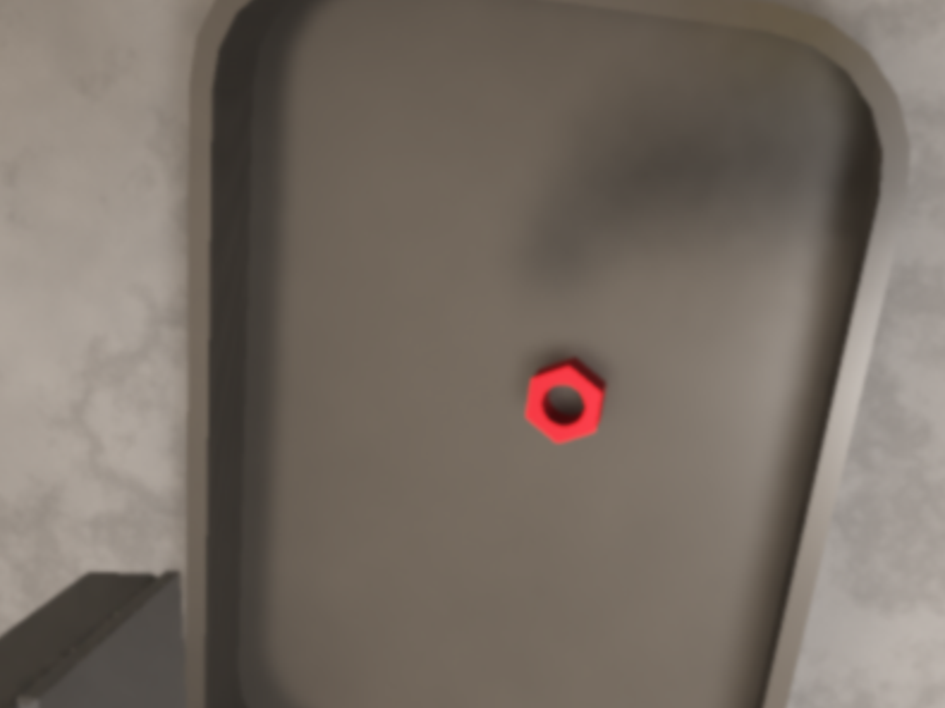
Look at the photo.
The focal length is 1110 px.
Prompt: Estimate depth: the nut located at (551, 414). No need to be exact.
Response: ~25cm.

Prompt: Compute the distance along the gripper's forward axis from the finger tips to the tray located at (398, 359). No need to be exact.
Response: ~12cm.

Prompt: need to line up on the nut located at (551, 414), how much each way
No need to be exact.
Response: Left 1cm, then up 1cm.

Prompt: Is the tray located at (398, 359) on the gripper's right or left side?
Response: Left.

Prompt: Based on this wrist cam shot, is the spot at (453, 489) left of where the TCP is now? Write 1 for yes and 0 for no.
Response: 1

